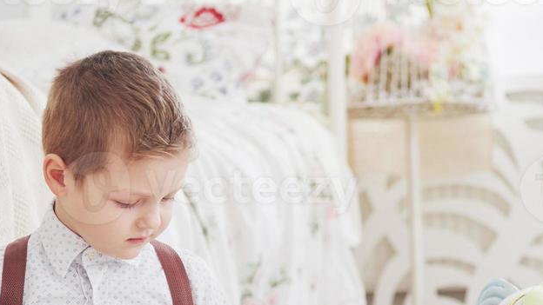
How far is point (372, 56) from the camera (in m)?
2.709
